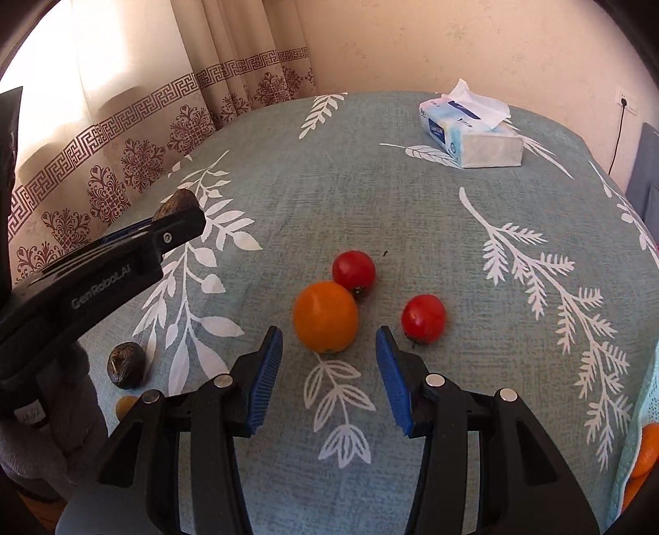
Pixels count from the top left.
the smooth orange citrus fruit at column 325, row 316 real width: 3.5 cm
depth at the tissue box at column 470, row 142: 20.5 cm
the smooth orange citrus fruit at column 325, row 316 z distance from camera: 12.9 cm
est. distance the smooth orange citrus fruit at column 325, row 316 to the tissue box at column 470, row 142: 22.6 cm
